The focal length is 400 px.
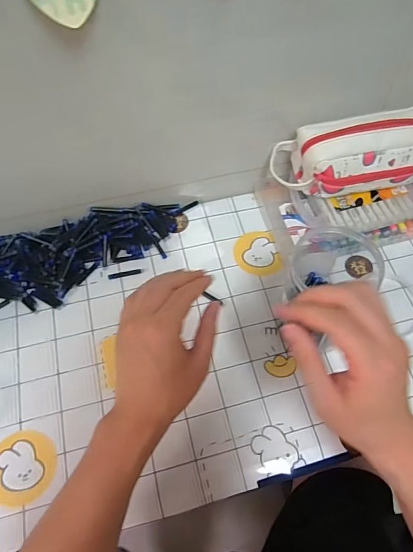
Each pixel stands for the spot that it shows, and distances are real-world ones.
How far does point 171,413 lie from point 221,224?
0.354 m

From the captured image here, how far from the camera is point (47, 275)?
0.582 meters

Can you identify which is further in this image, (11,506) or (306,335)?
(11,506)

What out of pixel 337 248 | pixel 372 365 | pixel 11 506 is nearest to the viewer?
pixel 372 365

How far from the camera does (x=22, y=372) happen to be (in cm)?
52.3

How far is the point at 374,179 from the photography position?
554 millimetres

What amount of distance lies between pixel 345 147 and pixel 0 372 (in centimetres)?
52.9

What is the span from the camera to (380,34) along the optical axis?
19.84 inches

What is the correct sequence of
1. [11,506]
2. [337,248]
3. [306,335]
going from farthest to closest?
[337,248], [11,506], [306,335]

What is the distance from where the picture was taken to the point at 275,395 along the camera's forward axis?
1.609 ft

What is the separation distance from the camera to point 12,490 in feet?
1.472

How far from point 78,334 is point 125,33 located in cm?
35.8

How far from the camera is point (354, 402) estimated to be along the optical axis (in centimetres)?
28.6

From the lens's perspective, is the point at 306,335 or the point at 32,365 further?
the point at 32,365

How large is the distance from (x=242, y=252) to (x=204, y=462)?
298mm

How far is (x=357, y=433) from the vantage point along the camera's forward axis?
295 mm

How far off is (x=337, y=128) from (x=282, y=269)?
0.675 feet

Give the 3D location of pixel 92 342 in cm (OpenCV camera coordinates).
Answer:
(-15.0, 9.0, 54.3)

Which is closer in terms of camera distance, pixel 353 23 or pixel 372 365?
pixel 372 365

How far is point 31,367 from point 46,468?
129 millimetres

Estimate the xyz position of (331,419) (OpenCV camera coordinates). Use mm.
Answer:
(99, 113, 303)

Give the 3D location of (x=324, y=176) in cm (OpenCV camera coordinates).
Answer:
(16.2, -13.4, 54.3)

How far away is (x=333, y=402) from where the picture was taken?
296 mm
